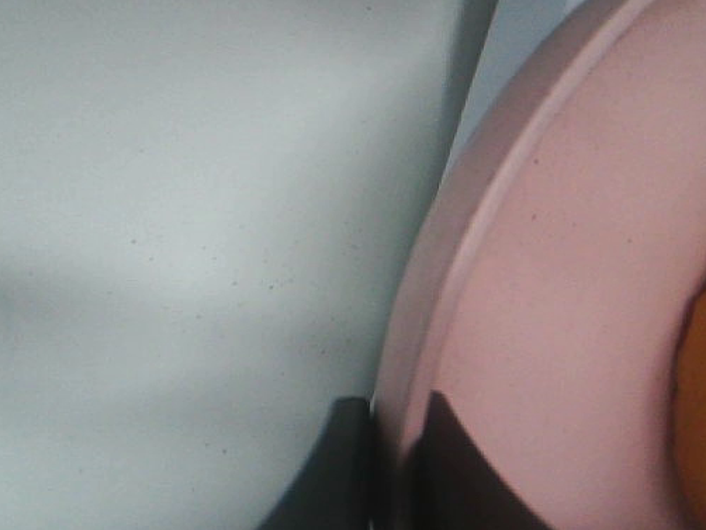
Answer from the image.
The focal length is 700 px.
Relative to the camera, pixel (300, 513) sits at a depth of 82 mm.
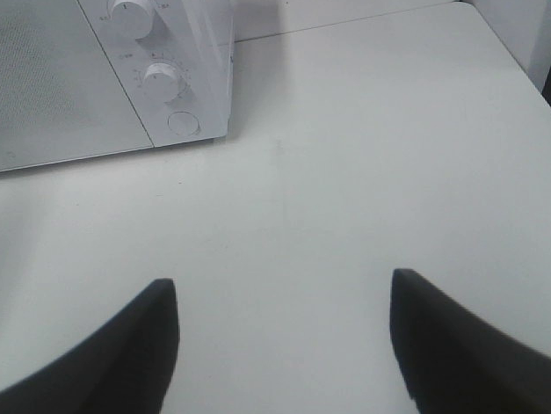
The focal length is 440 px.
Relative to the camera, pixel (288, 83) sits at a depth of 595 mm.
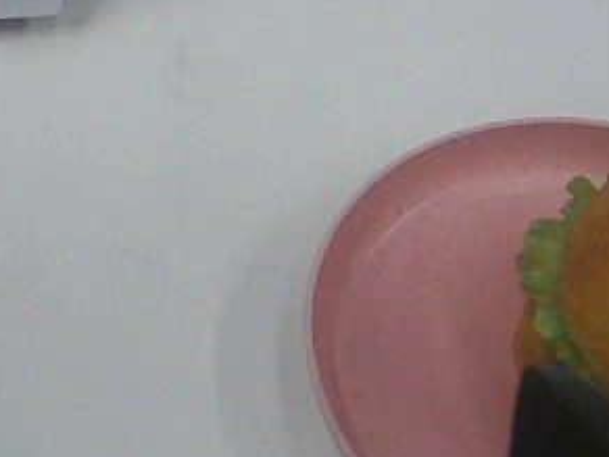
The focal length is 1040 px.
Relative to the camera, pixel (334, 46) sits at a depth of 505 mm.
